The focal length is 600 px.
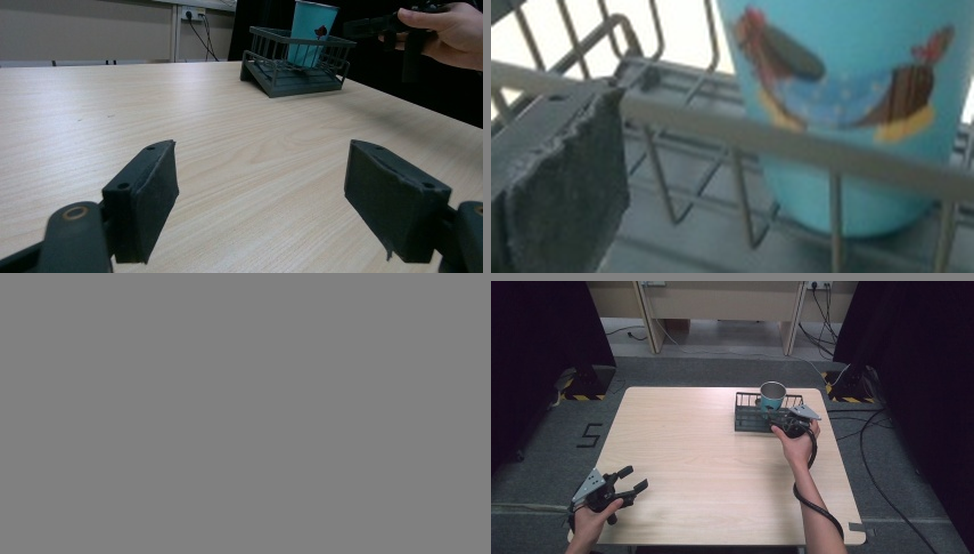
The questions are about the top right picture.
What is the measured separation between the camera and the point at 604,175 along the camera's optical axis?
85mm

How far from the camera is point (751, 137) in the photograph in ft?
0.47

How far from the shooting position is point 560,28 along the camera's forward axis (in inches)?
14.79

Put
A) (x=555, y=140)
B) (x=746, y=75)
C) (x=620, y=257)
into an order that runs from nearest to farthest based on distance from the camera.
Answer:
(x=555, y=140)
(x=746, y=75)
(x=620, y=257)

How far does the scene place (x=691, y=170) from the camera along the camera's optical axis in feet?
0.77

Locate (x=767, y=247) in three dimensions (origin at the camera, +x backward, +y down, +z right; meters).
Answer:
(-0.213, 0.038, 0.013)

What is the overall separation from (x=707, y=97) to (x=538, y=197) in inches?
7.26

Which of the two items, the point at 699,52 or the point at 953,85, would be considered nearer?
the point at 953,85

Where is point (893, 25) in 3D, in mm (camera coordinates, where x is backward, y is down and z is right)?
(-119, -23, 34)

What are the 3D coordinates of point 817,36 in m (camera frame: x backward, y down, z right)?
(-0.125, -0.021, 0.018)

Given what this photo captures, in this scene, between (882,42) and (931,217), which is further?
(931,217)

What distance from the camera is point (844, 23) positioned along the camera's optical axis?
0.12m

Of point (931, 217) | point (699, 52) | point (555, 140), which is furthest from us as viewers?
point (699, 52)

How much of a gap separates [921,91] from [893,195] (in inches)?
1.55

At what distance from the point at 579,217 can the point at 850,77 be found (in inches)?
2.85

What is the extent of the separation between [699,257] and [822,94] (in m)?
0.10

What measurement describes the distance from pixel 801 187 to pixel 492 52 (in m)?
0.26

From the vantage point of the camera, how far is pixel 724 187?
0.23 m

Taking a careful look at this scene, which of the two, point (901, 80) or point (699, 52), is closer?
point (901, 80)

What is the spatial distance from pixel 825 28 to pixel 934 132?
0.158 feet

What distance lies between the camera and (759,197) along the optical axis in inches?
8.80

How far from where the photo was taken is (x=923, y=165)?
4.89 inches

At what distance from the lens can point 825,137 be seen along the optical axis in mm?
134
